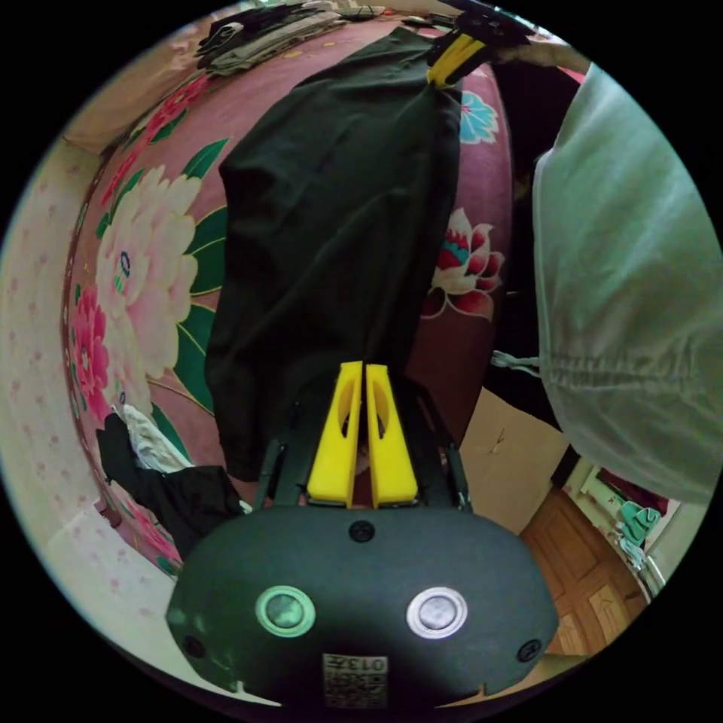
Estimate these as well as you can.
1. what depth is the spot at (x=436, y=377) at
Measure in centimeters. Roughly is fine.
23 cm.
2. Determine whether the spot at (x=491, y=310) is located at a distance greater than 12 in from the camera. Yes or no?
No.
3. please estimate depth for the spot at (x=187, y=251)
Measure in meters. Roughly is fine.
0.22 m.
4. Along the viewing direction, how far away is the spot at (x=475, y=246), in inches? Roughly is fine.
8 in.
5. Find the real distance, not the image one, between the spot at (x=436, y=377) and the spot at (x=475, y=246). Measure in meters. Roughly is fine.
0.16 m.
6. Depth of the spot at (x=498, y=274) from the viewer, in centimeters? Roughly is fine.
21 cm.
